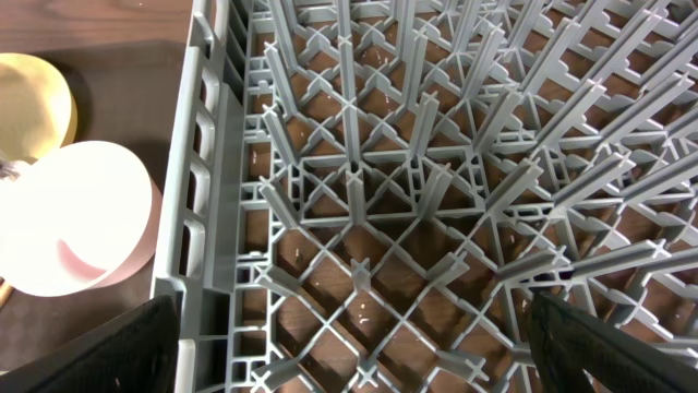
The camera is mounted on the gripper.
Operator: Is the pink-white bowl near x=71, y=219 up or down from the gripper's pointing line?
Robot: Down.
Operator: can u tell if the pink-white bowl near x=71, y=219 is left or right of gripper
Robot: Left.
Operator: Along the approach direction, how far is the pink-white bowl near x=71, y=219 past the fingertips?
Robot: 7.4 in.
